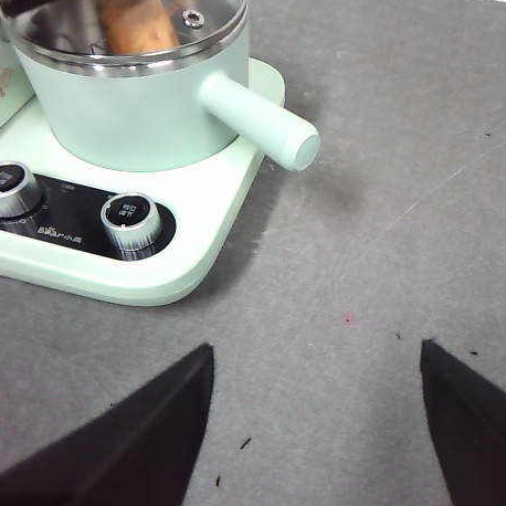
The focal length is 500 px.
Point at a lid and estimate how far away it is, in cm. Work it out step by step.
Position in the image: (133, 28)
Edges: (22, 51), (246, 4)
Size in the image = √((246 − 22)² + (51 − 4)²) = 229 px
Actual size ≈ 14.3 cm
Distance from the camera = focal length × actual size ÷ size in the image = 500 × 14.3 ÷ 229 = 31.2 cm
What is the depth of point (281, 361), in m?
0.336
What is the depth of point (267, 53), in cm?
56.1
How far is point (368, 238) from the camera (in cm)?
40.7
